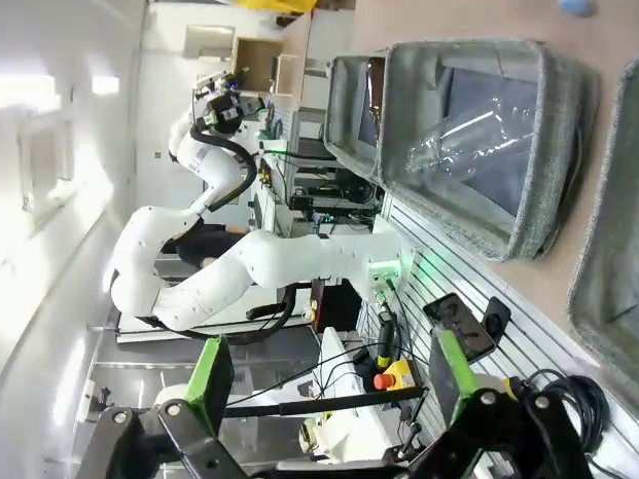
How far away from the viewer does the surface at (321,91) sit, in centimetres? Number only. 305.4
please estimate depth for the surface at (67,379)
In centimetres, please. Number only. 248.2
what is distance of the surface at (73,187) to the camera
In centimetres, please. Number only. 283.1
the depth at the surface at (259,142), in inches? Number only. 88.5
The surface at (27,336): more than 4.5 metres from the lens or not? No.
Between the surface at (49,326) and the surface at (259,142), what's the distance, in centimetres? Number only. 215.8
